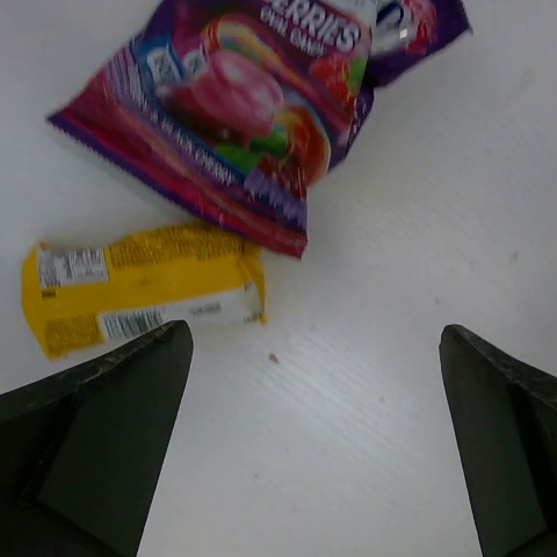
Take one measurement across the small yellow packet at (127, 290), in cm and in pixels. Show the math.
True size ≈ 12.4 cm
Endpoints: (21, 305), (263, 272)
Size in pixels = √((263 - 21)² + (305 - 272)²) = 244 px
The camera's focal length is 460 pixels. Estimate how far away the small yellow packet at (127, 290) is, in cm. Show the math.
Depth = focal length × true size / size in pixels = 460 × 12.4 / 244 = 23.4 cm
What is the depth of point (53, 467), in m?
0.08
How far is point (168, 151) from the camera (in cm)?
21.0
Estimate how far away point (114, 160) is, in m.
0.21
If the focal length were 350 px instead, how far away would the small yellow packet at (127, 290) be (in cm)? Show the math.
Depth = focal length × true size / size in pixels = 350 × 12.4 / 244 = 17.8 cm
